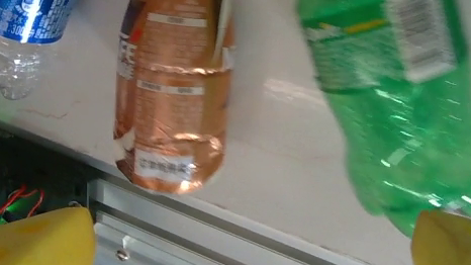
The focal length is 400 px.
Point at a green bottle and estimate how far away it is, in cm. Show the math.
Location: (392, 57)
Edge pixels: (310, 52), (458, 13)
Size in the image = sqrt((458 - 310)**2 + (52 - 13)**2) = 153 px
Actual size ~ 5.4 cm
Distance = focal length * actual size / size in the image = 400 * 5.4 / 153 = 14.1 cm
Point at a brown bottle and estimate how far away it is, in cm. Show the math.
Location: (175, 47)
Edge pixels: (124, 15), (231, 21)
Size in the image = sqrt((231 - 124)**2 + (21 - 15)**2) = 107 px
Actual size ~ 5.0 cm
Distance = focal length * actual size / size in the image = 400 * 5.0 / 107 = 18.7 cm
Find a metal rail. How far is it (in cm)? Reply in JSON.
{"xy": [230, 249], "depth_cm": 27.2}
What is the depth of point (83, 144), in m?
0.288
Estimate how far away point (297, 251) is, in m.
0.254
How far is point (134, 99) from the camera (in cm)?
18.6
